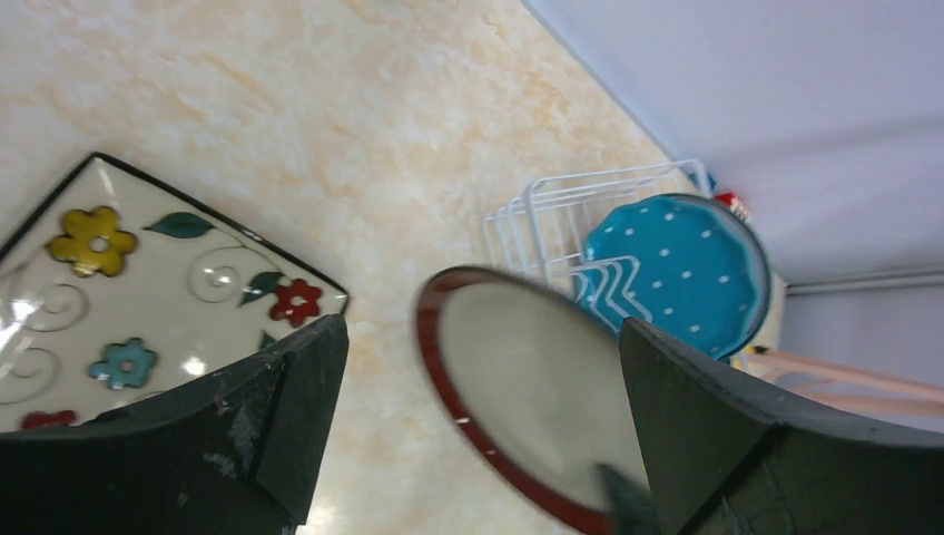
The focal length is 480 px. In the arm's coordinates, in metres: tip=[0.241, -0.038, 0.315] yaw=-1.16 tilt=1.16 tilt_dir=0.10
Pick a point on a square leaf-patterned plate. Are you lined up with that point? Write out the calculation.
Square leaf-patterned plate: pixel (148, 292)
Spot straight below the gripper: (263, 348)
Gap right in the image ~ -0.084 m
Gap up in the image ~ 0.038 m
Image right, in the arm's axes = (cos(yaw), sin(yaw)) = (cos(-1.16), sin(-1.16)) = (0.399, -0.917)
Image up, in the arm's axes = (-sin(yaw), cos(yaw)) = (0.917, 0.399)
Move = gap right * image right + gap up * image up = -0.084 * (0.399, -0.917) + 0.038 * (0.917, 0.399) = (0.001, 0.092) m
Target = tip + move = (0.241, -0.038) + (0.001, 0.092) = (0.242, 0.054) m
Distance to move = sqrt(0.001**2 + 0.092**2) = 0.092 m
Lined up (within 0.02 m)? 0.092 >= 0.02, so no
